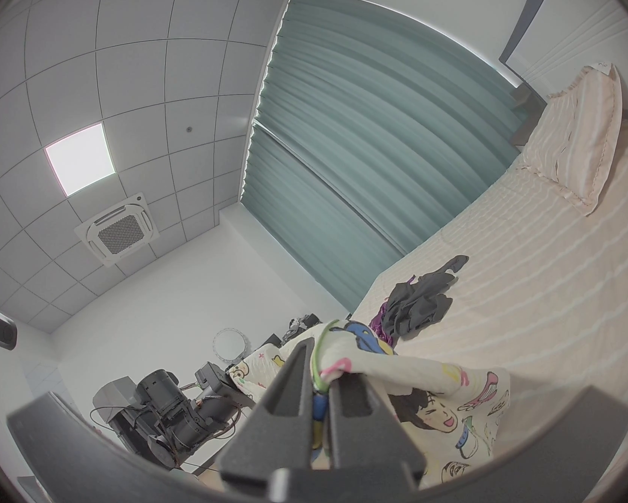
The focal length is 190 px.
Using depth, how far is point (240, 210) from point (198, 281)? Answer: 4.8 feet
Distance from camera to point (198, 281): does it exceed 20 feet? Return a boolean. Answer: false
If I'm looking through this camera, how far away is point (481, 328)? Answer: 1.3 feet
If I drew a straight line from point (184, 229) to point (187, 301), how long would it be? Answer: 3.8 feet
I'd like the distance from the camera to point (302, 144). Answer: 6.6 feet
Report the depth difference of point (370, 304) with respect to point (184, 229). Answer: -4.6 feet
